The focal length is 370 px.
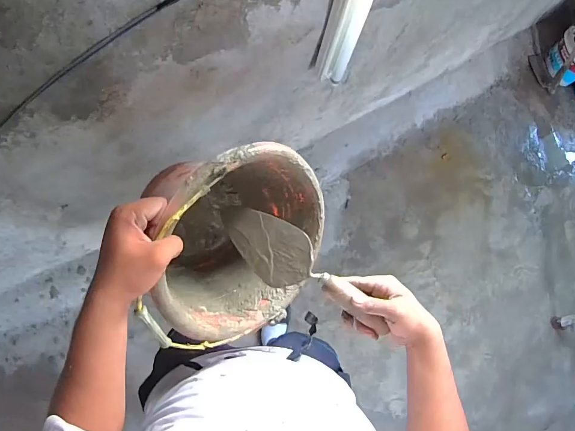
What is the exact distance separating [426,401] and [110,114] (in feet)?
2.290

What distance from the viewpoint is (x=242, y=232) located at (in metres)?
0.533

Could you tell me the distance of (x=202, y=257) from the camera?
648mm

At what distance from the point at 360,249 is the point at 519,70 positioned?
1.329 metres

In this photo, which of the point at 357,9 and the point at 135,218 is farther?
the point at 357,9

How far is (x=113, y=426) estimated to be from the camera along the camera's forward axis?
37.4 cm

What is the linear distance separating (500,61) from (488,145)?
47.1cm

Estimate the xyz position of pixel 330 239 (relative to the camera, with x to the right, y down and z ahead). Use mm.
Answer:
(179, 102, 1539)

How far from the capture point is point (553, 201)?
1.538 metres

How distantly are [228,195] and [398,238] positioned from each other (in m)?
1.047

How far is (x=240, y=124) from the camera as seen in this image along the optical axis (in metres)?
0.961

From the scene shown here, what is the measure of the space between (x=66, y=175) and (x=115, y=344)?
1.622 ft

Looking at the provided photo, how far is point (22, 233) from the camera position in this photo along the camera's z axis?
33.36 inches

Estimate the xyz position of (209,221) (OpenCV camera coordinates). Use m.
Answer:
(-0.141, 0.013, 0.667)

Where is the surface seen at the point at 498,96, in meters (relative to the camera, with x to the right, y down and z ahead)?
(1.122, -0.557, 1.626)

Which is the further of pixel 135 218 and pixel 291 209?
pixel 291 209

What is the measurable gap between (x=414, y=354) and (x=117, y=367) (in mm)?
386

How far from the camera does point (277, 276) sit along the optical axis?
51.4 centimetres

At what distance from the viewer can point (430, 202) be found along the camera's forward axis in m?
1.549

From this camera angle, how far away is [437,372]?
1.486 ft

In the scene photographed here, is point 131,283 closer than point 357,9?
Yes
